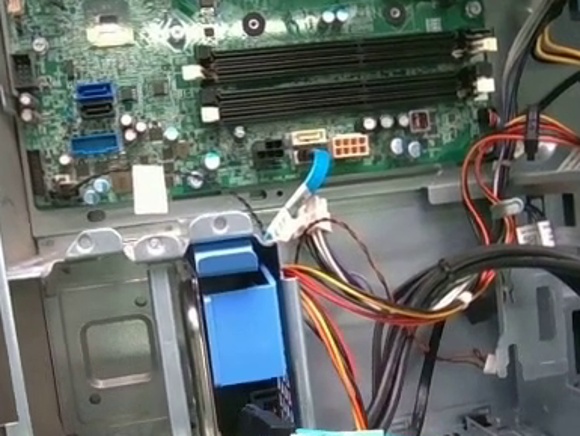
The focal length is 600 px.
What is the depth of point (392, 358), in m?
0.28
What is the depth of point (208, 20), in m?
0.30
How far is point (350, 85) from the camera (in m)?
0.31
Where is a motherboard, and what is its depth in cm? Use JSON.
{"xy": [205, 32], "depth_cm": 30.2}
